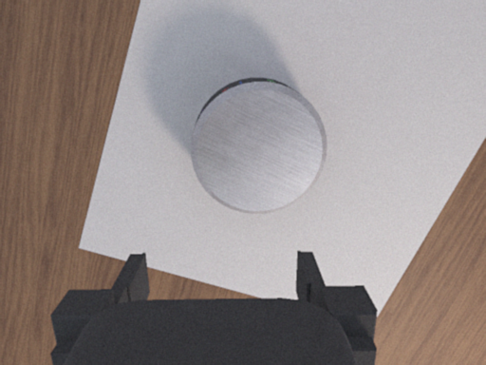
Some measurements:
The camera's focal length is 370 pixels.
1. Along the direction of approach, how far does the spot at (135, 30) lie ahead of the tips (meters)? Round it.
0.10 m ahead.
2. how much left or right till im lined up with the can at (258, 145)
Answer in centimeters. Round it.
Maybe 2 cm right.
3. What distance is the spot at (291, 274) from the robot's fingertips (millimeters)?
That's about 147 mm.
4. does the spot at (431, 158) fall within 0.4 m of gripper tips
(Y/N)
Y
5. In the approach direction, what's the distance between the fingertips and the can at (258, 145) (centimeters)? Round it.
Approximately 7 cm.
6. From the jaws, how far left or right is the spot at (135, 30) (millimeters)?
Something like 56 mm left.
